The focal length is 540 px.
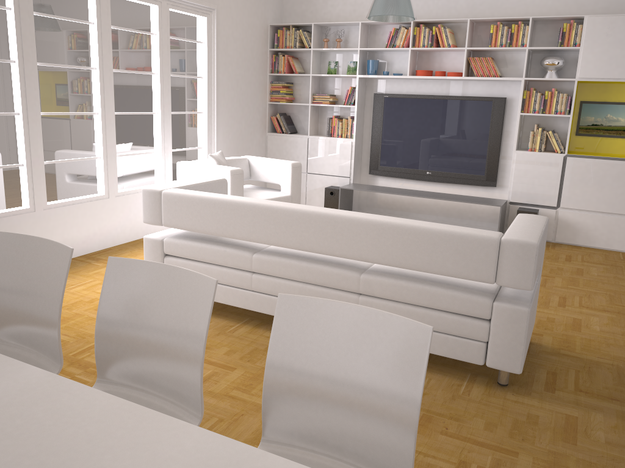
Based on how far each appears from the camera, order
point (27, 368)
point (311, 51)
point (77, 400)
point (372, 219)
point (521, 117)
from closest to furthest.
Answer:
point (77, 400)
point (27, 368)
point (372, 219)
point (521, 117)
point (311, 51)

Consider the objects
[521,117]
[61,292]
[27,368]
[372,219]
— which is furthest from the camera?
[521,117]

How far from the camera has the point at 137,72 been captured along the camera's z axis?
5413 mm

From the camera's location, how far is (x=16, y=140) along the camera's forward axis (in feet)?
14.3

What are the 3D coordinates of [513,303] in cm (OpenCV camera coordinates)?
(105, 42, 284)

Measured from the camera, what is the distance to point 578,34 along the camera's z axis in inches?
228

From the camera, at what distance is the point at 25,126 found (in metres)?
4.37

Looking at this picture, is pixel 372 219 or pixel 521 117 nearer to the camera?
pixel 372 219

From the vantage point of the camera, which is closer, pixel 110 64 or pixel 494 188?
pixel 110 64

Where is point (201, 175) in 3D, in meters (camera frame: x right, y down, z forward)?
(-1.08, -0.46, 5.28)

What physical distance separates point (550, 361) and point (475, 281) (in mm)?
898

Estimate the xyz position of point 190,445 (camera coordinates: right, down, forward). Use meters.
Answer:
(-0.28, 0.51, 1.23)

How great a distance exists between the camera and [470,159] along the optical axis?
21.9 ft

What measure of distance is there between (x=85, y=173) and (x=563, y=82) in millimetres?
5213

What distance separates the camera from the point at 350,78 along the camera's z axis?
23.9ft

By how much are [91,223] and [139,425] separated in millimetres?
4181

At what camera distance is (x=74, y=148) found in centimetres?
487

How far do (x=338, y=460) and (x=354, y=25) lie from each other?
6.40m

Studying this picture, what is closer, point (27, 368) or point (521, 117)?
point (27, 368)

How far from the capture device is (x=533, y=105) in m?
6.12

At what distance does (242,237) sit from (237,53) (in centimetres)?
402

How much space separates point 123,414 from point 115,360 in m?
0.62

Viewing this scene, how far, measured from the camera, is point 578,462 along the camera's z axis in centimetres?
236
